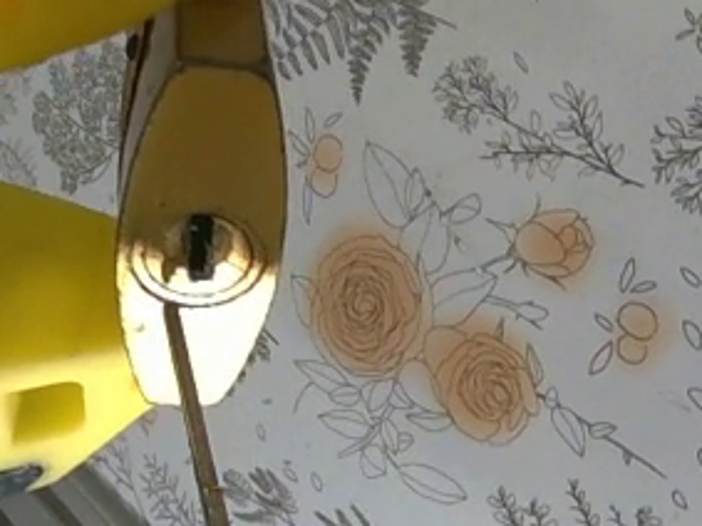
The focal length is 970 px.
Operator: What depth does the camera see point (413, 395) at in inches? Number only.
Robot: 10.1
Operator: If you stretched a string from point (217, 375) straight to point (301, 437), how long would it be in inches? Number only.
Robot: 6.7
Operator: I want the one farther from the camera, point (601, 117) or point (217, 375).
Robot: point (601, 117)
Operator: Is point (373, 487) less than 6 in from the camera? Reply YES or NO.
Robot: NO
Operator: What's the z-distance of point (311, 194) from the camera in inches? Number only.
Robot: 10.9
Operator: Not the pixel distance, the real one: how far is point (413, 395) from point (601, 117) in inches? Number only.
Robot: 3.3
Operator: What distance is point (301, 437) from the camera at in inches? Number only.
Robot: 11.1
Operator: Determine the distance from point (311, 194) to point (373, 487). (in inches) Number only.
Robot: 3.3
